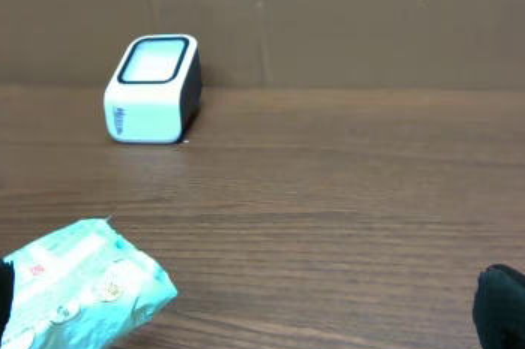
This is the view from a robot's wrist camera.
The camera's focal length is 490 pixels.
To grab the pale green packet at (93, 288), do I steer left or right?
Left
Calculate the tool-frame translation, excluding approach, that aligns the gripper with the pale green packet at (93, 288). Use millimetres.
Left by 65 millimetres and down by 85 millimetres
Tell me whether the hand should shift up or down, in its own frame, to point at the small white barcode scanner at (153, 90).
Down
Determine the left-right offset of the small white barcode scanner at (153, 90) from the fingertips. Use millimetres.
Left by 100 millimetres
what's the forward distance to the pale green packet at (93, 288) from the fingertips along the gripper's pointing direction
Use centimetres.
8.4 centimetres
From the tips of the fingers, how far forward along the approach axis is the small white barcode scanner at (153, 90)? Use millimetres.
410 millimetres
